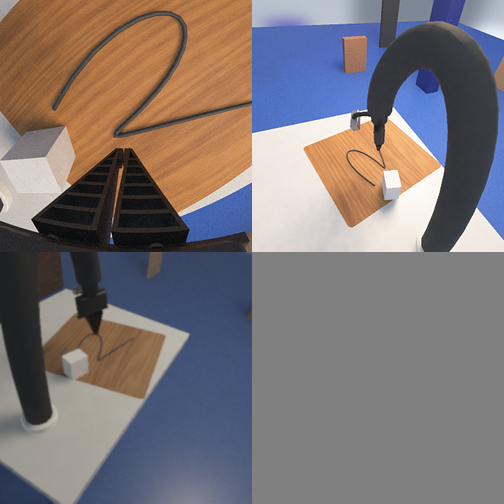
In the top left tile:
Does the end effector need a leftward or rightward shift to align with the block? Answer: left
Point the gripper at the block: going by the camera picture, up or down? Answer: down
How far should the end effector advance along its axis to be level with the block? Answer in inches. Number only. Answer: 0.5
